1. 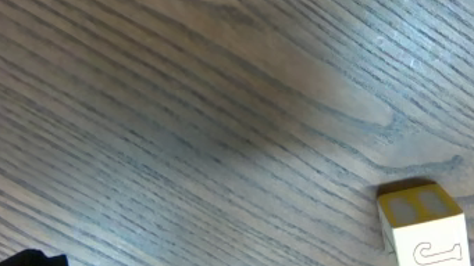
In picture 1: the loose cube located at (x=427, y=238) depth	17.7 cm
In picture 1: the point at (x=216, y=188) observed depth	20.9 cm
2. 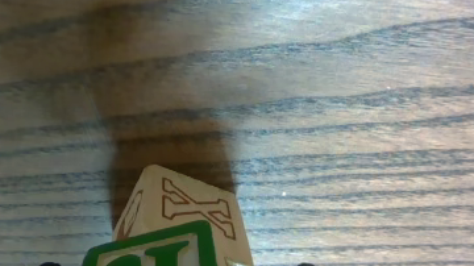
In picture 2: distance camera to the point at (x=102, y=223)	12.8 cm
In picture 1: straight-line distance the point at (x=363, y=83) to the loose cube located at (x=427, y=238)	6.9 cm
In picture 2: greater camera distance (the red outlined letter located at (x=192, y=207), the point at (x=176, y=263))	the red outlined letter located at (x=192, y=207)
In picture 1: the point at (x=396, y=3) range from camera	17.8 cm
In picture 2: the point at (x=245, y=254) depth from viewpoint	10.7 cm
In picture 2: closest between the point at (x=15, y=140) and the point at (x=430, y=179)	the point at (x=15, y=140)
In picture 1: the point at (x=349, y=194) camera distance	20.6 cm
